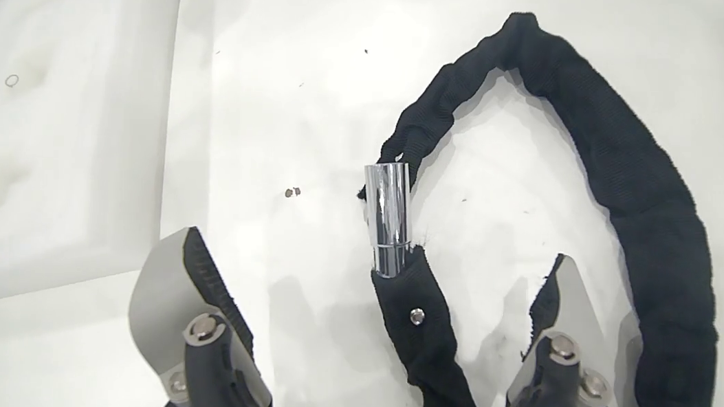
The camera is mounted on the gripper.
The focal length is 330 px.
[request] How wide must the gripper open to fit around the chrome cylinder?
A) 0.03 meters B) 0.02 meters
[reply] B
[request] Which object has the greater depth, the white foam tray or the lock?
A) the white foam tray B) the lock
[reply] A
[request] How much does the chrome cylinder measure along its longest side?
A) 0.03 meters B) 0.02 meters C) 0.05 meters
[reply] C
